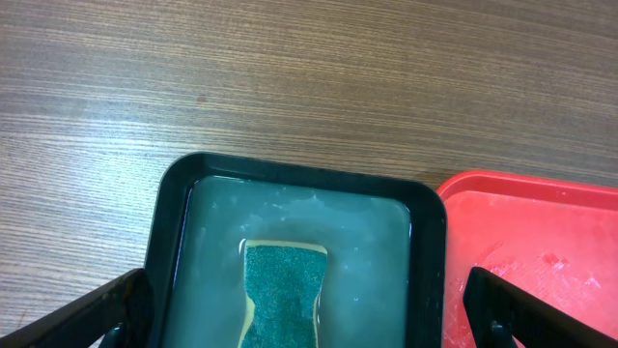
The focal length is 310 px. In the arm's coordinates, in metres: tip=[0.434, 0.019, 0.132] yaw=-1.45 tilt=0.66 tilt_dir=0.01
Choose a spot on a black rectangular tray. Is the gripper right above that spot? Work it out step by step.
Black rectangular tray: pixel (198, 165)
Going straight down, the gripper lands at: (292, 260)
Gap right in the picture: about -0.066 m
Gap up in the picture: about 0.063 m
Picture right, in the arm's axes = (cos(yaw), sin(yaw)) = (cos(-1.45), sin(-1.45)) = (0.121, -0.993)
Picture up, in the arm's axes = (-sin(yaw), cos(yaw)) = (0.993, 0.121)
Move = gap right * picture right + gap up * picture up = -0.066 * (0.121, -0.993) + 0.063 * (0.993, 0.121) = (0.055, 0.073) m
Goal = tip + move = (0.434, 0.019) + (0.055, 0.073) = (0.489, 0.092) m
Distance to move = sqrt(0.055^2 + 0.073^2) = 0.091 m
Lined up (within 0.02 m)? 0.091 >= 0.02, so no
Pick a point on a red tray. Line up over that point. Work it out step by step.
Red tray: pixel (533, 225)
Going straight down, the gripper lands at: (292, 260)
Gap right in the picture: about 0.199 m
Gap up in the picture: about 0.026 m
Picture right, in the arm's axes = (cos(yaw), sin(yaw)) = (cos(-1.45), sin(-1.45)) = (0.121, -0.993)
Picture up, in the arm's axes = (-sin(yaw), cos(yaw)) = (0.993, 0.121)
Move = gap right * picture right + gap up * picture up = 0.199 * (0.121, -0.993) + 0.026 * (0.993, 0.121) = (0.050, -0.194) m
Goal = tip + move = (0.434, 0.019) + (0.050, -0.194) = (0.484, -0.175) m
Distance to move = sqrt(0.050^2 + (-0.194)^2) = 0.200 m
Lined up before moving (within 0.02 m)? 0.200 >= 0.02, so no
